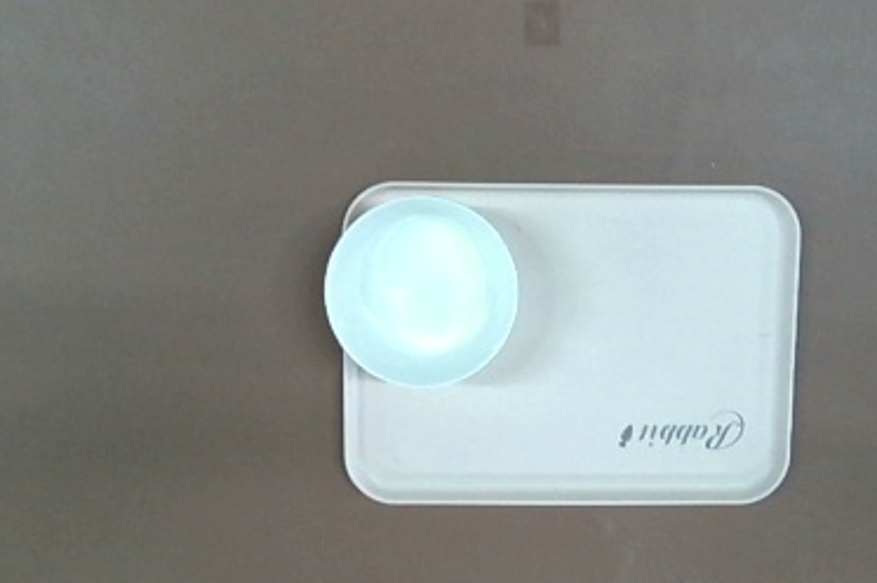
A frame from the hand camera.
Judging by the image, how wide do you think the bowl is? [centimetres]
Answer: The bowl is roughly 11.9 cm across.
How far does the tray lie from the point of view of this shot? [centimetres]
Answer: The tray is at a depth of 62.4 cm.
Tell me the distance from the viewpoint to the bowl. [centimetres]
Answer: The photo places the bowl at a depth of 59.6 cm.
